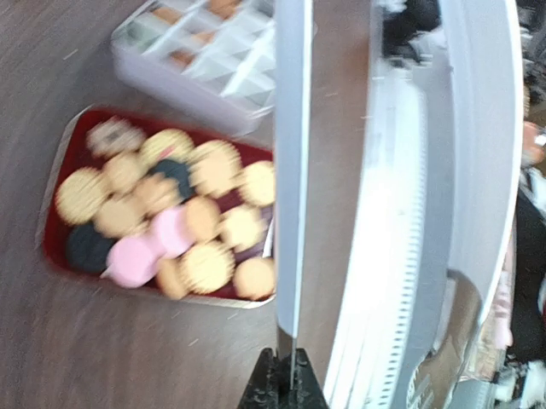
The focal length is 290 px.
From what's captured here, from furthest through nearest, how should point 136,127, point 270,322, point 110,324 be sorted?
point 270,322, point 136,127, point 110,324

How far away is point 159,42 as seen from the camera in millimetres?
241

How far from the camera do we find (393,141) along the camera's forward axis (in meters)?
0.431

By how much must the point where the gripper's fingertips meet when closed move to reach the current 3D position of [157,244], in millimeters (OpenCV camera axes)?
(-109, -25, 143)

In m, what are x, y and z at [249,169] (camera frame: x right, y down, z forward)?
(-0.033, -0.046, 0.299)

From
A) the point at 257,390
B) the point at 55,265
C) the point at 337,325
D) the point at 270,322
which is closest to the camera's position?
the point at 257,390

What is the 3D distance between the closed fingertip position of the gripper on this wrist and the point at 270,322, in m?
0.210

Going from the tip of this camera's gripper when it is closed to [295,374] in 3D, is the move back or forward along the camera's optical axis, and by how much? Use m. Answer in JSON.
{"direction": "back", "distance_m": 0.019}

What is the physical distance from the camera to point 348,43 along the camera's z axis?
17.26 inches

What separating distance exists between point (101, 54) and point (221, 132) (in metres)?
0.182

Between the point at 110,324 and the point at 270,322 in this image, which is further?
the point at 270,322

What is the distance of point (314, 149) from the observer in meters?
0.358

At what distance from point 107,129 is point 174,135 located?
0.230 feet

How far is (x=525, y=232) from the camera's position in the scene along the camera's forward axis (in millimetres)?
652

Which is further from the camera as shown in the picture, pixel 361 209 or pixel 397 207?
pixel 397 207

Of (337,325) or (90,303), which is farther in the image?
(337,325)

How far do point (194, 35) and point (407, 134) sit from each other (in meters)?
0.368

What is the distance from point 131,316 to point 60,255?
8.9 cm

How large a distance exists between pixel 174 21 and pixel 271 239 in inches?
10.67

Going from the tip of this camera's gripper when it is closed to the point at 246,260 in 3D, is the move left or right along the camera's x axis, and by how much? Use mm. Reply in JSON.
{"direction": "left", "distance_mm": 35}

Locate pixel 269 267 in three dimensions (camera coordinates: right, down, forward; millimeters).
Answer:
(-11, 55, 284)

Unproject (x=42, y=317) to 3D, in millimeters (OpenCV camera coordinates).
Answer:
(-225, 98, 194)

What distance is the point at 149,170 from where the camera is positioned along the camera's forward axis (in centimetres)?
24.2

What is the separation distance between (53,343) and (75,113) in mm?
234

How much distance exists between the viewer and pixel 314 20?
0.414 meters

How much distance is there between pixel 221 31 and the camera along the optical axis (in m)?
0.275

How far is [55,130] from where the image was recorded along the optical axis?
22.7cm
